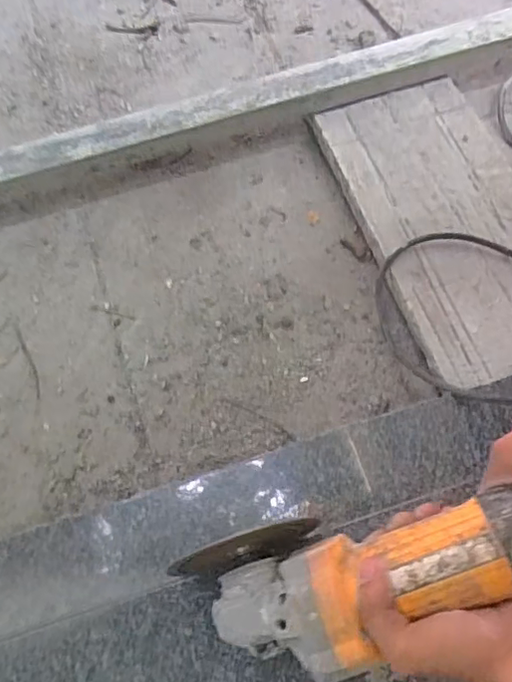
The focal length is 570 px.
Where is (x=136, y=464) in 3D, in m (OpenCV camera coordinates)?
(-0.100, 0.105, 0.485)

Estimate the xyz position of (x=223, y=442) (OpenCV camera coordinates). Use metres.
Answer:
(-0.027, 0.087, 0.486)

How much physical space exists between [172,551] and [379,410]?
0.20 m

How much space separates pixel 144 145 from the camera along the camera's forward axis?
55.8 cm

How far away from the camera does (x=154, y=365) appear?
1.709 ft

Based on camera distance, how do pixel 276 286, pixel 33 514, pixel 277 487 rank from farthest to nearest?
pixel 276 286 > pixel 33 514 > pixel 277 487

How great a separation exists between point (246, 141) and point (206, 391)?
278mm

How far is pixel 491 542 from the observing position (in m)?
0.30

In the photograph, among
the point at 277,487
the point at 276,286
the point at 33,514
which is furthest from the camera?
the point at 276,286

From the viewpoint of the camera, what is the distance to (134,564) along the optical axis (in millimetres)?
404

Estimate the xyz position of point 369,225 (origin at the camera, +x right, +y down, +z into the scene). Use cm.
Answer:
(10.5, -10.6, 52.3)

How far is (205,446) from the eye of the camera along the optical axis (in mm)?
486

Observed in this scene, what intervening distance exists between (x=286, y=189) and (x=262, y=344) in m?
0.18

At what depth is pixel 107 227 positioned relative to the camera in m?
0.59

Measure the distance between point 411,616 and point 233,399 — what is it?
0.25 meters

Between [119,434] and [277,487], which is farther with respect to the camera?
[119,434]

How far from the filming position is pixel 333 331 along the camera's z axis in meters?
0.51

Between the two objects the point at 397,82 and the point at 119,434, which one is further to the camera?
the point at 397,82

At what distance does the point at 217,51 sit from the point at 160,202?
0.21 metres

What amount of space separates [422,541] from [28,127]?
0.61 meters

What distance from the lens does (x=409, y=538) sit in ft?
1.04

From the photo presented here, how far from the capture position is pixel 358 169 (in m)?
0.55

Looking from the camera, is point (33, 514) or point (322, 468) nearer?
point (322, 468)
